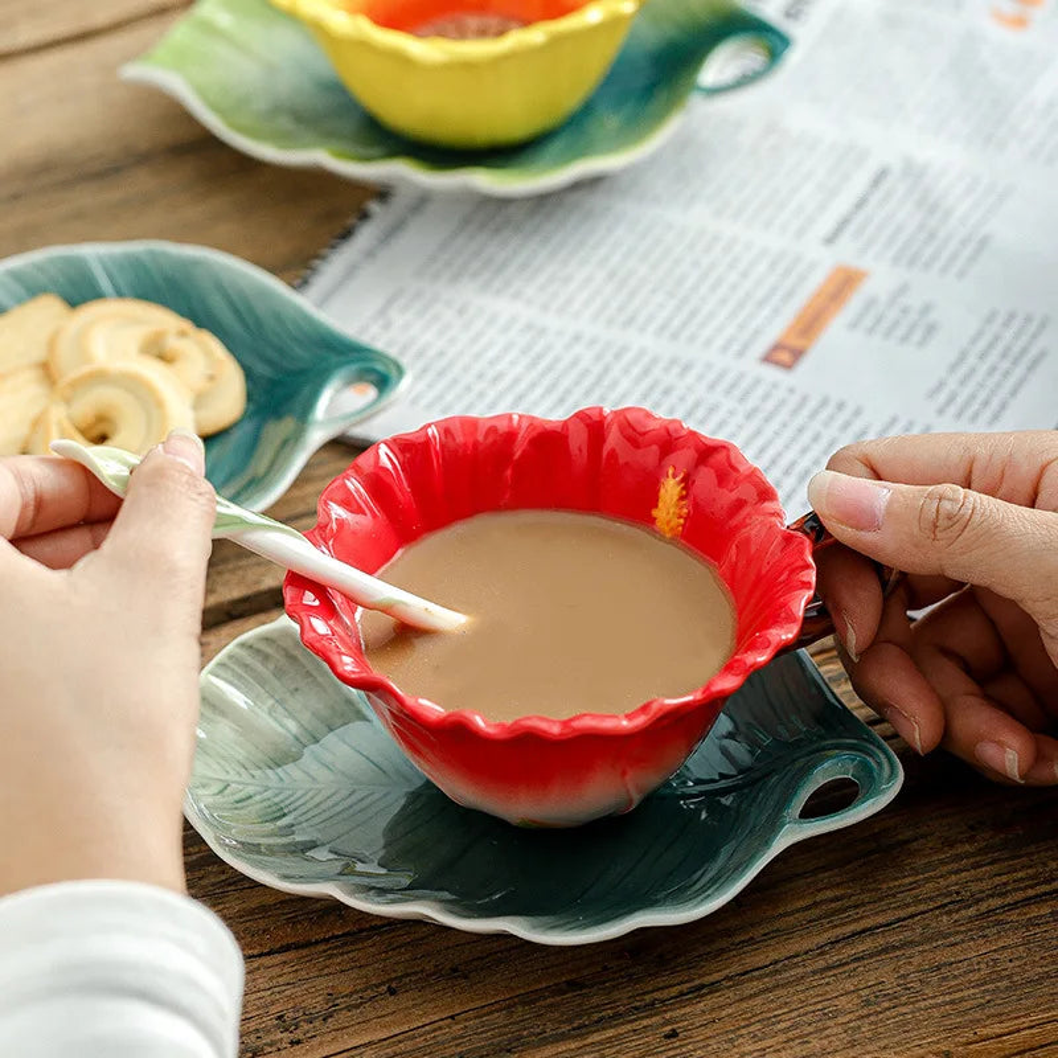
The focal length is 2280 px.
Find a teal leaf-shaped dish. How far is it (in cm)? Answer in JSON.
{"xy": [482, 866], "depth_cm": 48.9}
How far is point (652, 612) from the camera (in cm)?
49.7
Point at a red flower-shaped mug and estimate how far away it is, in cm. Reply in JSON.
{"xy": [585, 484], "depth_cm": 52.3}
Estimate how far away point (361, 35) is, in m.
0.671
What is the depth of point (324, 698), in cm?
52.5
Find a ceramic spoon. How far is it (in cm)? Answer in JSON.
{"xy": [278, 544], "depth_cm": 47.5}
